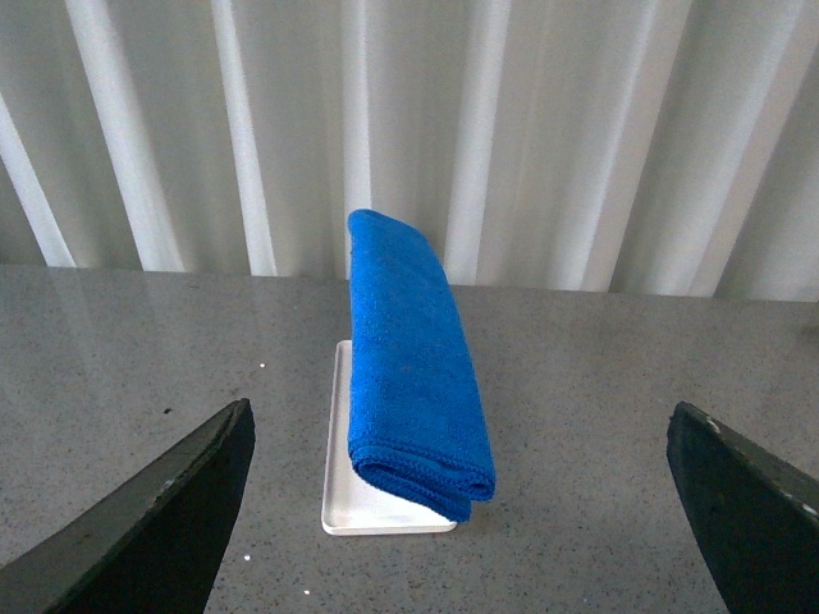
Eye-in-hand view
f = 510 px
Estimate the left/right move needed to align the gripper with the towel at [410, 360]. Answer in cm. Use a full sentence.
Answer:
Lining my fingers up with the towel at [410, 360] takes a sideways move of 0.8 centimetres to the left.
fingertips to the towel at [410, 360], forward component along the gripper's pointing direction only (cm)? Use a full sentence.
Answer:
Only counting the approach direction, the towel at [410, 360] is forward of the fingertip plane by 21.0 centimetres.
